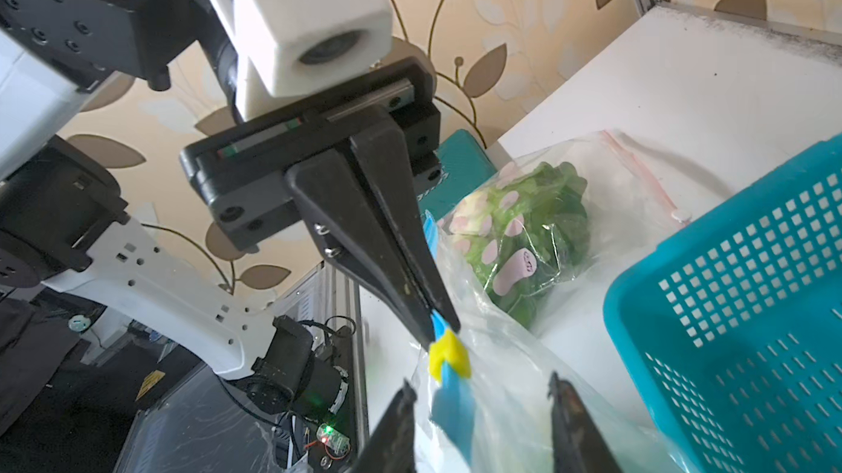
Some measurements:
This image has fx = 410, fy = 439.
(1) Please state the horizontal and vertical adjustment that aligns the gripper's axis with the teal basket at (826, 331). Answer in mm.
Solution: Right by 266 mm / down by 148 mm.
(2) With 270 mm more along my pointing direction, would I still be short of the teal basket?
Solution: No.
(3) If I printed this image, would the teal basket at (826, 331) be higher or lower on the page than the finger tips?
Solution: Higher.
